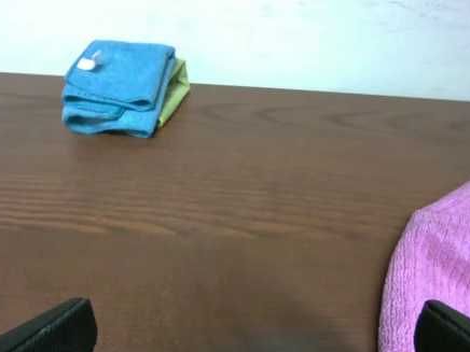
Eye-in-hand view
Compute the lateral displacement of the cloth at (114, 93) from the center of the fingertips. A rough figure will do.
left 7 inches
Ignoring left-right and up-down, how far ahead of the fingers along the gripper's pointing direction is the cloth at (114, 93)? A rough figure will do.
around 15 inches
